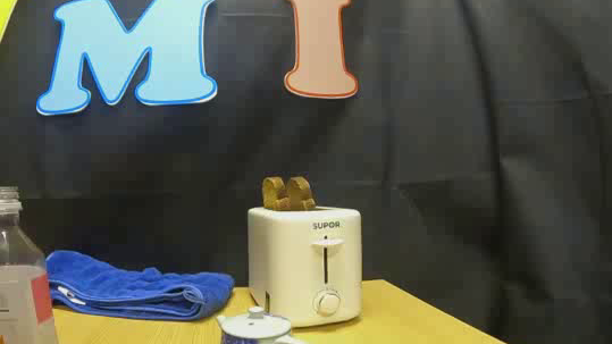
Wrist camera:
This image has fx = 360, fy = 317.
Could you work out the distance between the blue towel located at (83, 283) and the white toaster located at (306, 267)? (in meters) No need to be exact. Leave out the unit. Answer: 0.38
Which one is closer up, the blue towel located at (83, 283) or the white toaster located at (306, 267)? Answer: white toaster
